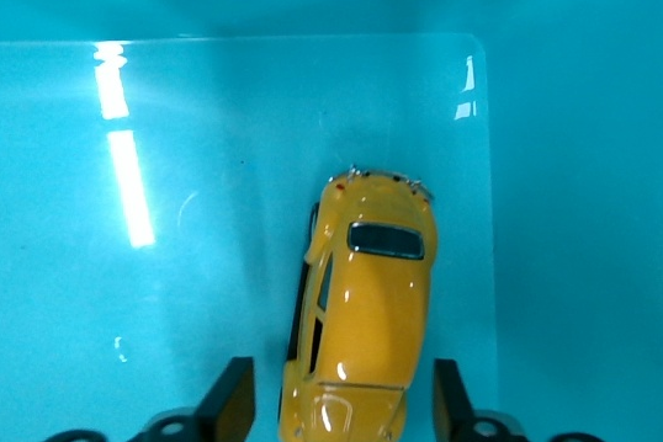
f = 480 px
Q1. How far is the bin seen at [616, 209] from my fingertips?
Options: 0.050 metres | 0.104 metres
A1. 0.104 metres

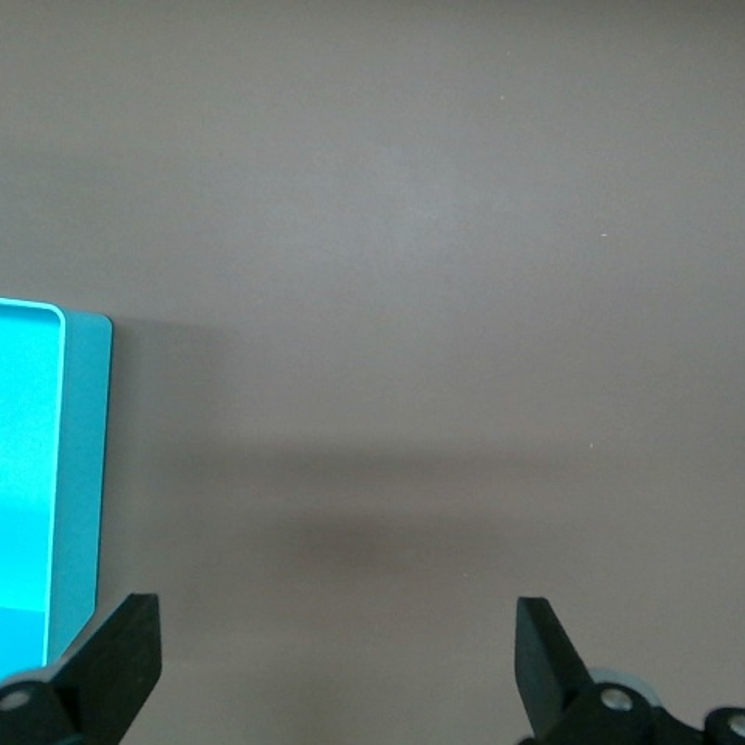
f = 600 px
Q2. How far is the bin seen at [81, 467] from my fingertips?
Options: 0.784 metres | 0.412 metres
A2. 0.412 metres

